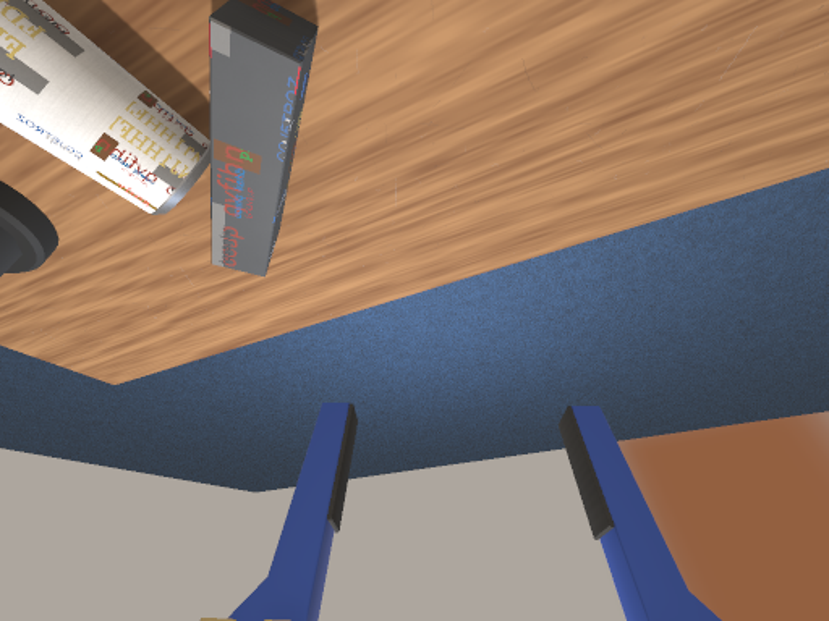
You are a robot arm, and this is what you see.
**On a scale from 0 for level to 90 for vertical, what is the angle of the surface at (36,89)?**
Approx. 30 degrees

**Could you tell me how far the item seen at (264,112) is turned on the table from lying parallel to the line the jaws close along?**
Approx. 63 degrees

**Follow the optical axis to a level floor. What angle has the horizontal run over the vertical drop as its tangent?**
Approx. 53 degrees

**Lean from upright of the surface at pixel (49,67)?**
Approx. 37 degrees

